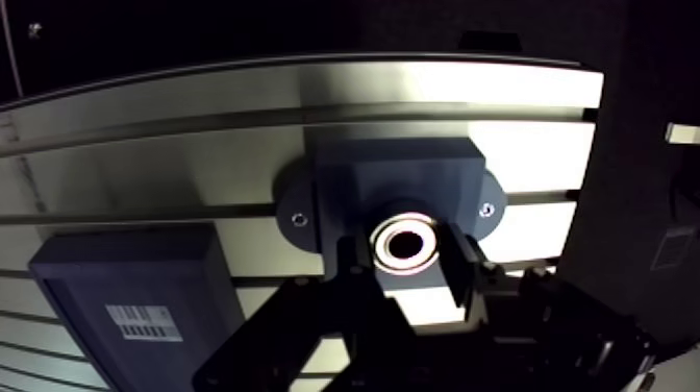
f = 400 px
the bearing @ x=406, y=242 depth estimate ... 18 cm
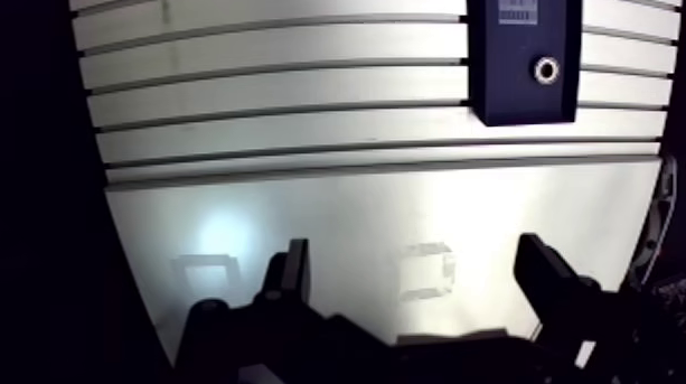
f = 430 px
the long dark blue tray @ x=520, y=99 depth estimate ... 48 cm
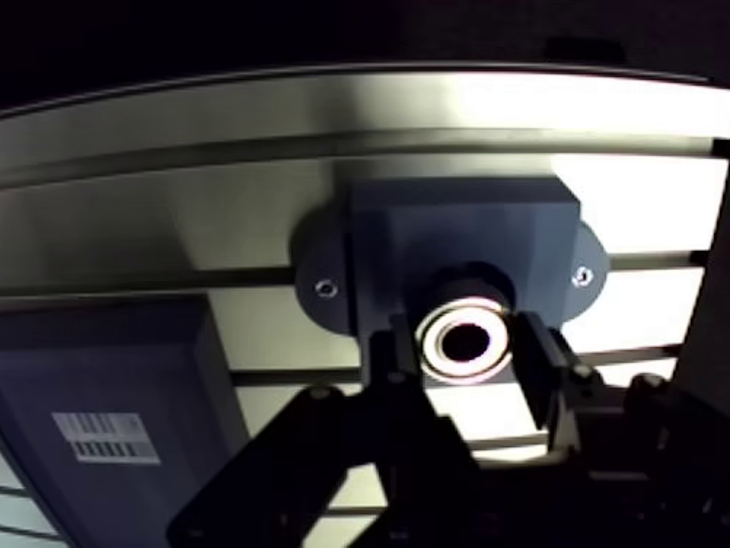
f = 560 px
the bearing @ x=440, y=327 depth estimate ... 17 cm
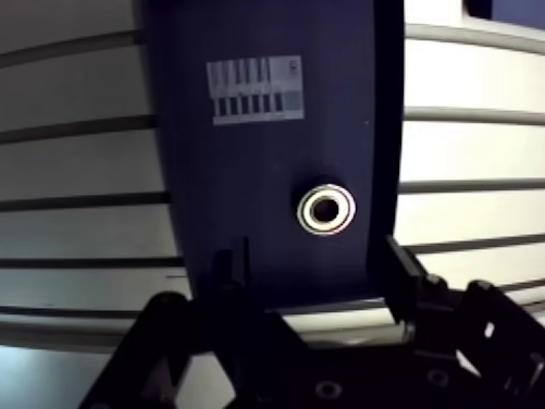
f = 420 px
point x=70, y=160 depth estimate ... 24 cm
